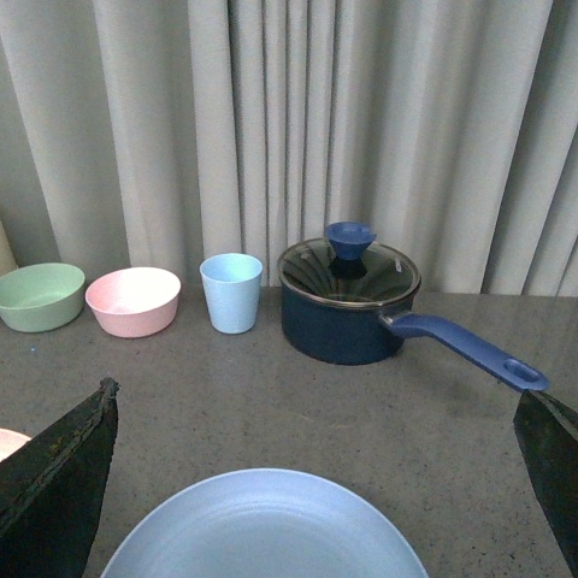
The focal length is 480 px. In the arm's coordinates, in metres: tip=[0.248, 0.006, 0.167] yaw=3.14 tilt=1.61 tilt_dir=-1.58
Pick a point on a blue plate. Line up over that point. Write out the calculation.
Blue plate: at (264, 530)
Where the gripper would land: below the image
Gap right in the image: about -0.022 m
Gap up in the image: about 0.159 m
Image right, in the arm's axes = (cos(yaw), sin(yaw)) = (cos(3.14), sin(3.14)) = (-1.000, 0.002)
Image up, in the arm's axes = (-sin(yaw), cos(yaw)) = (-0.002, -1.000)
Move = gap right * image right + gap up * image up = -0.022 * (-1.000, 0.002) + 0.159 * (-0.002, -1.000) = (0.022, -0.159) m
New position = tip + move = (0.248, 0.006) + (0.022, -0.159) = (0.270, -0.153) m
Length of the move = sqrt(0.022^2 + (-0.159)^2) = 0.161 m
Lined up before the move (within 0.02 m)? 0.161 >= 0.02, so no
